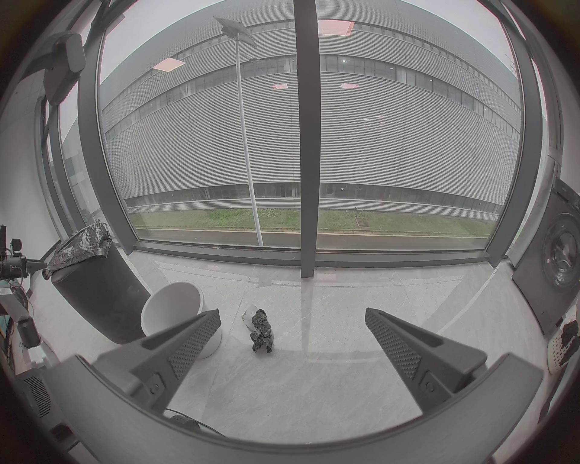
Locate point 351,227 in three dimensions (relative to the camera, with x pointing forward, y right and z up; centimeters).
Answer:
(78.3, 31.6, 2.9)

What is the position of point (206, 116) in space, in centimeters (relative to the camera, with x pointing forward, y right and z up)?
(55.0, -37.2, 51.7)

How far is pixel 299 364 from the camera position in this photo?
1.452 feet

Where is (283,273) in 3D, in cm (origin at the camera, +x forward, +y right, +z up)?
(80.9, -3.5, -21.2)

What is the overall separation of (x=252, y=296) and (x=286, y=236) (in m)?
0.355

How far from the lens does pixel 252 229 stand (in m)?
0.848

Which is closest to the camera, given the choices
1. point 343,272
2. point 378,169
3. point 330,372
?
point 330,372

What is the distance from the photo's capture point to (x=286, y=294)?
27.56 inches

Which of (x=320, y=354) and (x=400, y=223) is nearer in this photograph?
(x=320, y=354)

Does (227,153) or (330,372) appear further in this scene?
(227,153)

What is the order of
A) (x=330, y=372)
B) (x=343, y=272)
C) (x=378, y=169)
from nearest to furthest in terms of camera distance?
(x=330, y=372), (x=378, y=169), (x=343, y=272)

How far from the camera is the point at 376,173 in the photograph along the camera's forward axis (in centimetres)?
62.2

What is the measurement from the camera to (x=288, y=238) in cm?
85.2

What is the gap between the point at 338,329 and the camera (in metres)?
0.543

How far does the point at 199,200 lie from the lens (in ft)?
2.577

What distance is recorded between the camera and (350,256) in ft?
2.700

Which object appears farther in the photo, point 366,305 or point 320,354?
point 366,305

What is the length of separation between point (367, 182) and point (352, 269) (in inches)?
17.71

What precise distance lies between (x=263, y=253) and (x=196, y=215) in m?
0.462

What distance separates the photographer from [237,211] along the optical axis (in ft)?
2.613

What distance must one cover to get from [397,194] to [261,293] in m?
0.805

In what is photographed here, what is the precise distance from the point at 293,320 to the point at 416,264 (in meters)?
0.760

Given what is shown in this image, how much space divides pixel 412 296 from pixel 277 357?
2.216ft
